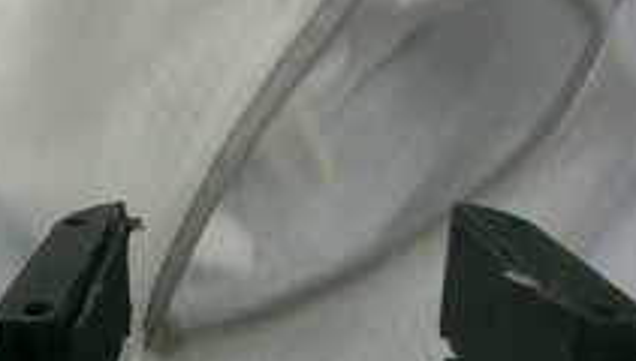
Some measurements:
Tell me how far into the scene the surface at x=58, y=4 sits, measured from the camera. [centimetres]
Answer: Approx. 16.9 centimetres.
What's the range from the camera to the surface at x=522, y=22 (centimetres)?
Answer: Approx. 29.5 centimetres.
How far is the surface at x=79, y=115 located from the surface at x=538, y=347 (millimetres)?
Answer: Approx. 138 millimetres.
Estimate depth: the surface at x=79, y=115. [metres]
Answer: Approx. 0.176 metres.
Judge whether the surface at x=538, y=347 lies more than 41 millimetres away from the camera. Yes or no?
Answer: Yes.
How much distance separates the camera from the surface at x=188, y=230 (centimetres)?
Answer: Approx. 16.9 centimetres.
